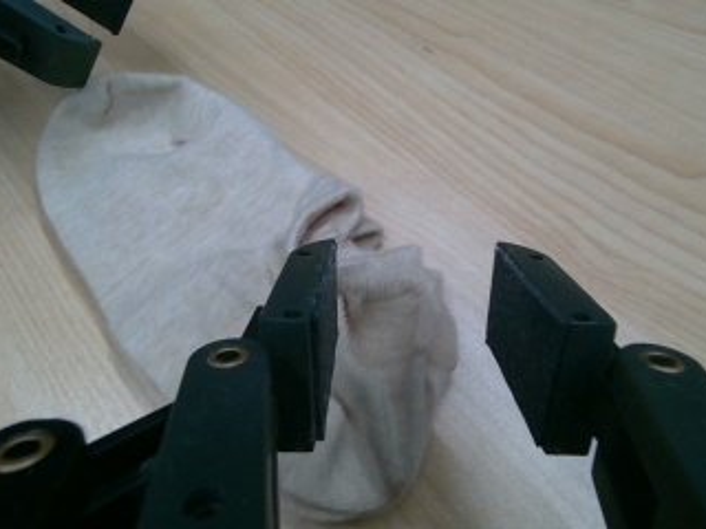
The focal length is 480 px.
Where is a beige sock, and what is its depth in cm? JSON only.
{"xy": [182, 199], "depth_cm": 16.3}
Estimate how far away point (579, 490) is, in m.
0.122
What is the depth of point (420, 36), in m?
0.242
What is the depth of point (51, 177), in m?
0.176
